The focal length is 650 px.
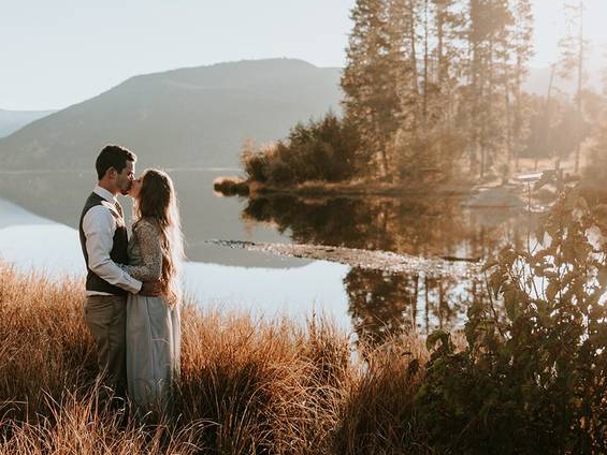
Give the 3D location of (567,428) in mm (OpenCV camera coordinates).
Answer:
(1203, 921, 3075)

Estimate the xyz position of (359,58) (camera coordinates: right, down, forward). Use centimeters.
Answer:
(385, -1182, 4525)

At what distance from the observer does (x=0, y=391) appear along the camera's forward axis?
466cm

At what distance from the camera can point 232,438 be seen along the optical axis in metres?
5.11

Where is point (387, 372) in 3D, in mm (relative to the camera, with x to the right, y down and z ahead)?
(652, 1145, 5173)

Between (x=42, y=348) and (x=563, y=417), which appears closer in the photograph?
(x=563, y=417)

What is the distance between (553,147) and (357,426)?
81982mm

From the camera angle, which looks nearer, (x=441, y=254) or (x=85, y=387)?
(x=85, y=387)

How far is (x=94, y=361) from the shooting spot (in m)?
6.06

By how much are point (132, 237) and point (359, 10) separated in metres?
42.7

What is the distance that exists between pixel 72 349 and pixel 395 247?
48.4 feet

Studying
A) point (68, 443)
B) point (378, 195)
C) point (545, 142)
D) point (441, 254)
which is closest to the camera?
point (68, 443)

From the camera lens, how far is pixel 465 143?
40.0 metres

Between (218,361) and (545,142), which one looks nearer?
(218,361)

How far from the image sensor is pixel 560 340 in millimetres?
3006

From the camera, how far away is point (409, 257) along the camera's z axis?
59.7 ft

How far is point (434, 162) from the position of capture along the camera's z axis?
3915cm

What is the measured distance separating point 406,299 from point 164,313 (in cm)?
832

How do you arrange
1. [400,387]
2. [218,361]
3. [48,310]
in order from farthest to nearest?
[48,310]
[218,361]
[400,387]

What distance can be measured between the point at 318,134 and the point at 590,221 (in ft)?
137

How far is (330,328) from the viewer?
7159 mm

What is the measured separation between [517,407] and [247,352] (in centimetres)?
320

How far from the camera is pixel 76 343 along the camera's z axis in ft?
20.5
